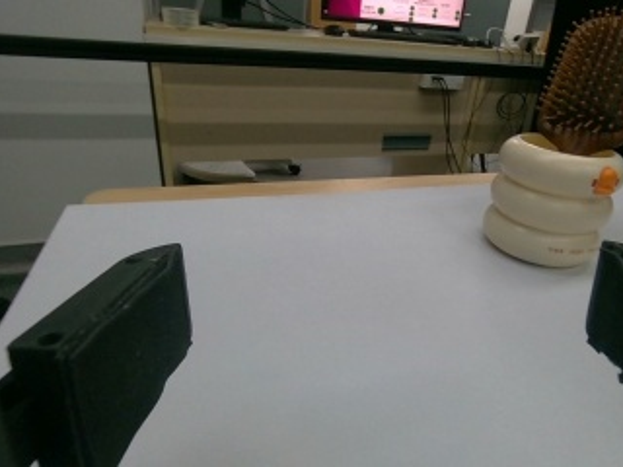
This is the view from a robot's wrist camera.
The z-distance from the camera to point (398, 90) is 60.6 in.
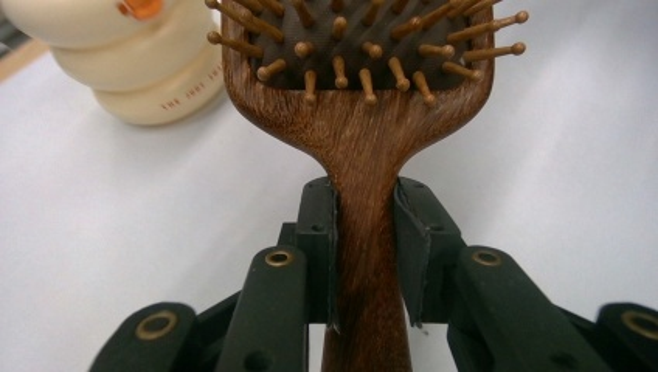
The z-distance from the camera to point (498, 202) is 6.8 in.
